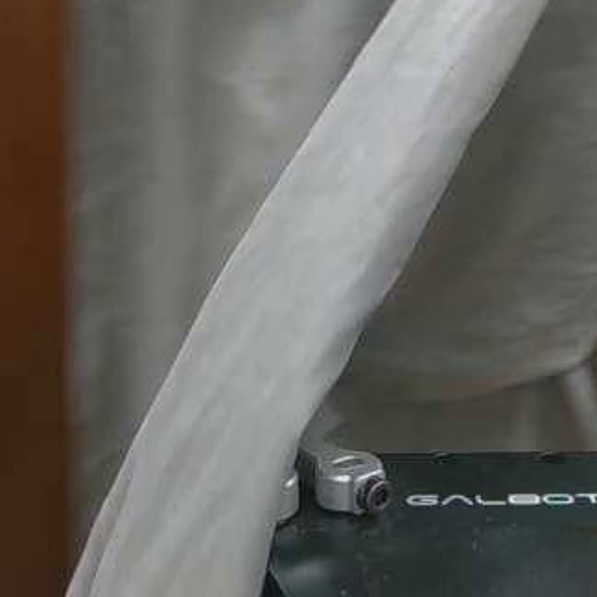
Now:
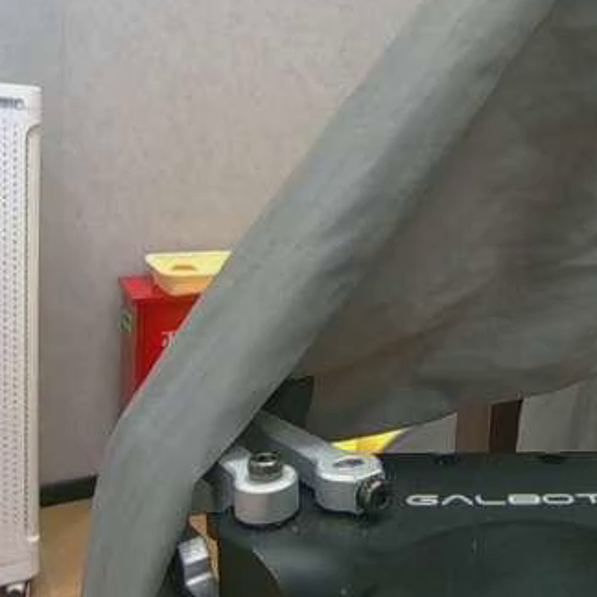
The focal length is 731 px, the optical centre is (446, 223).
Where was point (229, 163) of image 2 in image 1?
out of view
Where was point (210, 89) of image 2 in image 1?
out of view
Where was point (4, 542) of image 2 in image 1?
out of view
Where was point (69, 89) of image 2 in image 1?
out of view
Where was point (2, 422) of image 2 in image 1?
out of view
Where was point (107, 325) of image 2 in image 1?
out of view
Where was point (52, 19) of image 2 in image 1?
out of view
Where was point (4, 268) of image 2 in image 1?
out of view
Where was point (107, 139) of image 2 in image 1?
out of view
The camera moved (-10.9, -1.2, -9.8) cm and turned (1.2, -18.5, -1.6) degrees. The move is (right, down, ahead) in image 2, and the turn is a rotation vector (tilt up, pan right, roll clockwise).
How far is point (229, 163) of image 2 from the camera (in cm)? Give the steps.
Match in image 1: out of view, so can't triangulate
Depth ~ 169.7 cm
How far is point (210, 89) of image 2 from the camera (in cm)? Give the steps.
Match in image 1: out of view, so can't triangulate
Depth ~ 164.7 cm
